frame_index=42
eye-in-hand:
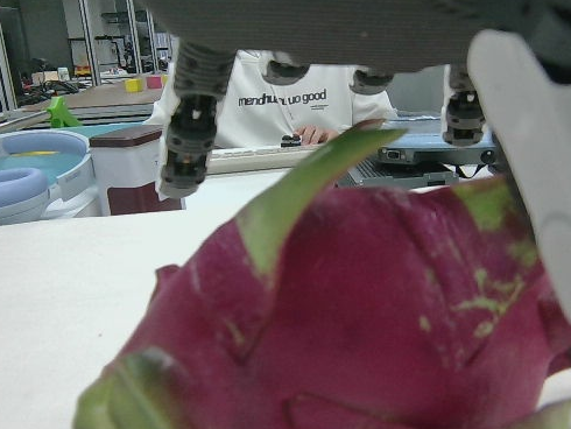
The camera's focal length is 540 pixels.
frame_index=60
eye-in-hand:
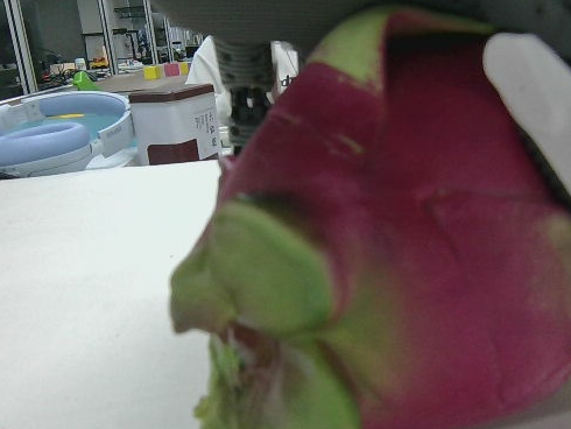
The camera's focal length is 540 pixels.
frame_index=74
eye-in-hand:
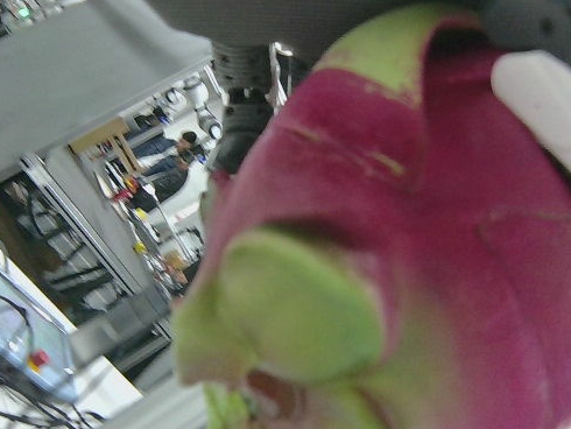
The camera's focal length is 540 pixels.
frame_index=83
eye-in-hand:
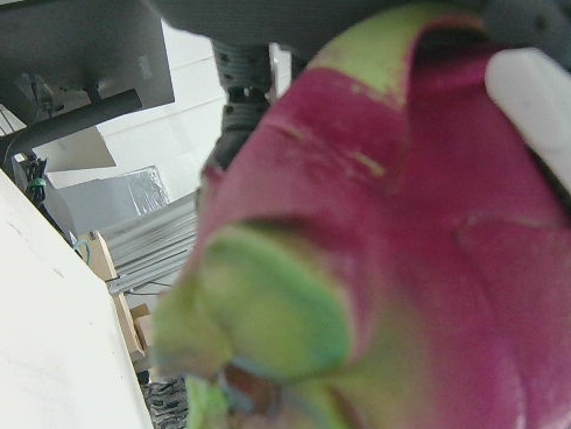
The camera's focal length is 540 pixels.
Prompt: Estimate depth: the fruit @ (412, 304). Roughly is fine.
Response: 0.08 m or so.

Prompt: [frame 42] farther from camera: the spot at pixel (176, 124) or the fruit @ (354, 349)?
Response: It would be the spot at pixel (176, 124).

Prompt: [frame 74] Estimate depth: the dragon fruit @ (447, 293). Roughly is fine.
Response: 0.08 m or so.

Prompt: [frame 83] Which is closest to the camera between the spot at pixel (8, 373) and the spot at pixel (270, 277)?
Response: It's the spot at pixel (270, 277).

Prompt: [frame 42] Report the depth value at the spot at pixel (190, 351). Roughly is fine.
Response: It's 0.12 m away.

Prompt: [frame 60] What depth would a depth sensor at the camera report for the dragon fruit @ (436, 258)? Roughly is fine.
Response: 0.10 m, roughly.

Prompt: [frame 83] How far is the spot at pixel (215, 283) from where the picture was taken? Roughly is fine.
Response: Approximately 0.09 m.

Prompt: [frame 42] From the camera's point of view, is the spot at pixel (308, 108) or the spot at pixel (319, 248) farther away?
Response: It's the spot at pixel (308, 108).

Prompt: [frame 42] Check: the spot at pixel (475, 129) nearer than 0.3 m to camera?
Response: Yes.

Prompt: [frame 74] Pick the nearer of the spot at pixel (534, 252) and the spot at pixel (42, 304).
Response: Pretty sure it's the spot at pixel (534, 252).

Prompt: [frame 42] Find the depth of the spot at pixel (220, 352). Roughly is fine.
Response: Depth: 0.12 m.

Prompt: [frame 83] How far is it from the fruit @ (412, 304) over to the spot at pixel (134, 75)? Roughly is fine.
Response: Estimated: 1.01 m.

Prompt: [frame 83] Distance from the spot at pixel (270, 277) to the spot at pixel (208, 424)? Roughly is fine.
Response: Around 0.03 m.

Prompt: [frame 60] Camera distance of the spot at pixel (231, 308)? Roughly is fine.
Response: Somewhere near 0.11 m.

